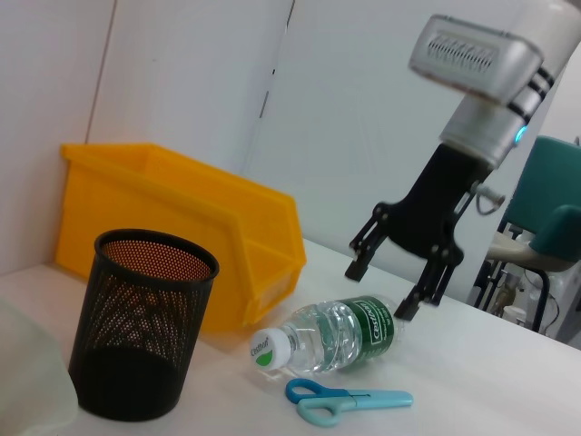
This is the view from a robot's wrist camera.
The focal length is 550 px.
Claim one: the white cap @ (270,350) is longer than the bottle @ (329,335). Claim two: the white cap @ (270,350) is shorter than the bottle @ (329,335). Which one can be rejected, claim two or claim one? -> Claim one
Which would be more likely to stick out past the edges of a small coaster if placed on it, the white cap @ (270,350) or the bottle @ (329,335)? -> The bottle
